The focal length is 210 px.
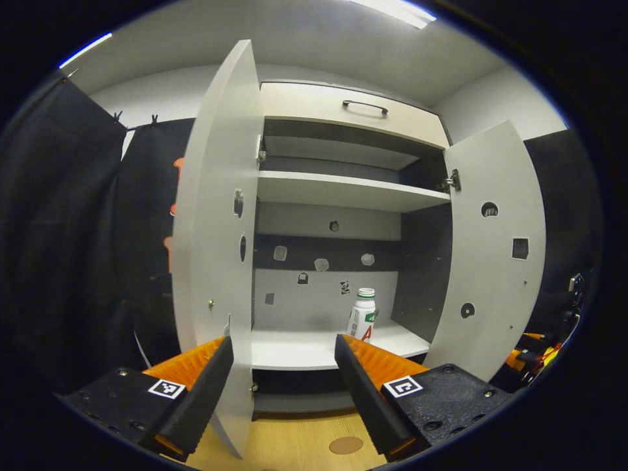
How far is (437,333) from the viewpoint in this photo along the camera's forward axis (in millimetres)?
424

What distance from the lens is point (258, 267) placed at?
2.064ft

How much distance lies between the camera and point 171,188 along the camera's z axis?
75.1 centimetres

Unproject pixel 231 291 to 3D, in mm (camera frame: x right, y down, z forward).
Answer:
(-95, 74, 221)

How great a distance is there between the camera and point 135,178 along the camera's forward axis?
697mm

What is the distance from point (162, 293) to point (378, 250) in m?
0.915

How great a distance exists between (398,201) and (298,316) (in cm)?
50.9

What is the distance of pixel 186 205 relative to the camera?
122mm

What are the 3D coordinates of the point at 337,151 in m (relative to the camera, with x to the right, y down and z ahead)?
(0.079, -0.287, 0.585)

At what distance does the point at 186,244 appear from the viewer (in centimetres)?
12.0

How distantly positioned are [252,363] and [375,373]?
393 mm

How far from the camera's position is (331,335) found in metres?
0.564

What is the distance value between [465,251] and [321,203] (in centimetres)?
44.9

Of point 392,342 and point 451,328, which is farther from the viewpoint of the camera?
point 392,342

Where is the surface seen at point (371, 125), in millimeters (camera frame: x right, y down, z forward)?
(149, -299, 428)

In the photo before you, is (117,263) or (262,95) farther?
(117,263)

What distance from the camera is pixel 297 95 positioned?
1.322 feet

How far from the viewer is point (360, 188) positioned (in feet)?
1.479

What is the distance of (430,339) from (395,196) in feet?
1.494

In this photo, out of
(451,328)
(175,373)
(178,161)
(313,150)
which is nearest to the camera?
(175,373)

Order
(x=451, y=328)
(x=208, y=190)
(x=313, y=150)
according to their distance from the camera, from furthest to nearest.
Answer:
(x=313, y=150)
(x=451, y=328)
(x=208, y=190)

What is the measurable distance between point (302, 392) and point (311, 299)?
35.4 cm
